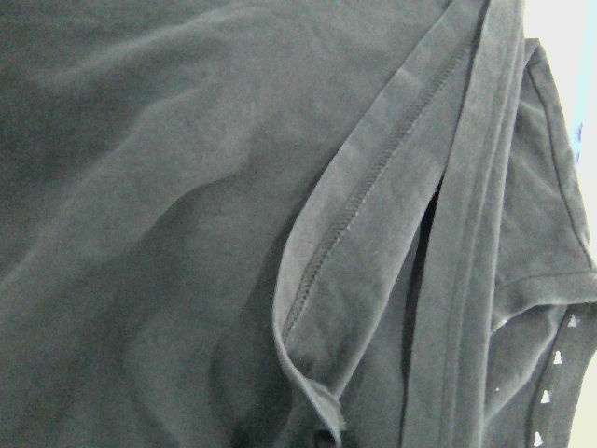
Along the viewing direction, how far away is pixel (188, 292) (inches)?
around 7.0 inches
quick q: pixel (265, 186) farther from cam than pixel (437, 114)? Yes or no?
no
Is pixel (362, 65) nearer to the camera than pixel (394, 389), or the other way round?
pixel (394, 389)
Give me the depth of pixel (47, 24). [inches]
around 7.1 inches
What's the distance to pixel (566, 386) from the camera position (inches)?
around 8.3 inches
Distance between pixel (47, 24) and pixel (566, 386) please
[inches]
around 11.4 inches
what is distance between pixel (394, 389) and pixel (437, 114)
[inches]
around 5.4 inches
